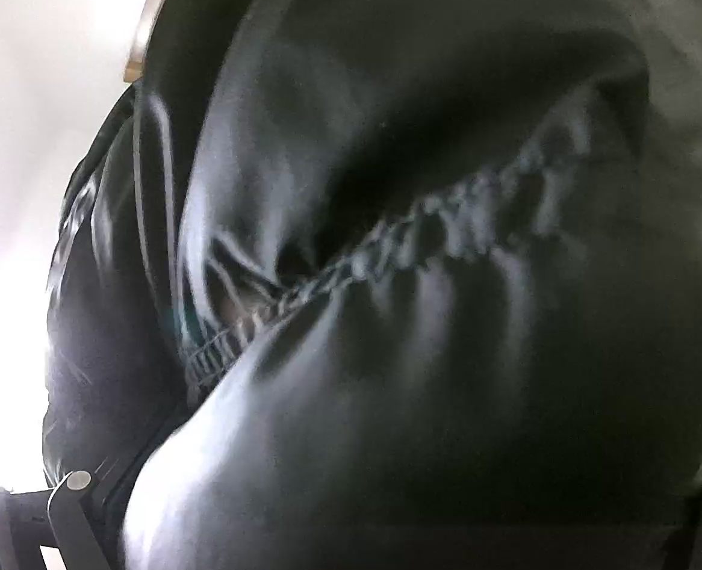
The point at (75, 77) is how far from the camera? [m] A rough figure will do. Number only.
1.3
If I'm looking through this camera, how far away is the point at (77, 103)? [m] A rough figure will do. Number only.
1.4
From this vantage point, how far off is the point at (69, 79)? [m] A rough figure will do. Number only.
1.3
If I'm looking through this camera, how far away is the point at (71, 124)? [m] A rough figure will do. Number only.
1.5
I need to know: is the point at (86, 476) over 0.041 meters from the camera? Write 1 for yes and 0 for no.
1
